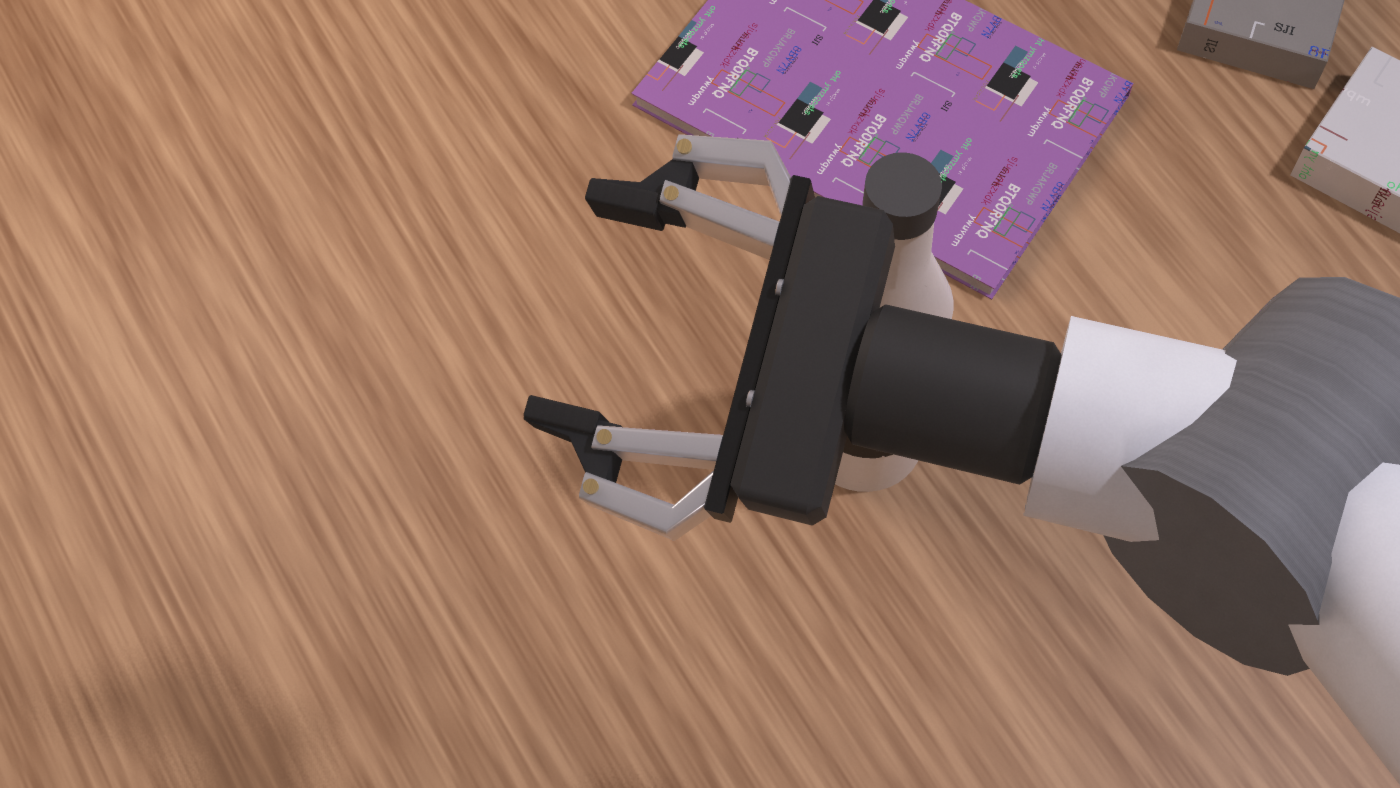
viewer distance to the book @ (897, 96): 99.0 centimetres.
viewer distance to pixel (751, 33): 101.1 centimetres.
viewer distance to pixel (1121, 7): 103.0 centimetres.
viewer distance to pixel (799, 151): 97.5 centimetres.
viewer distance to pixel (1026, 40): 100.6 centimetres.
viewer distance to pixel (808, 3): 102.0 centimetres.
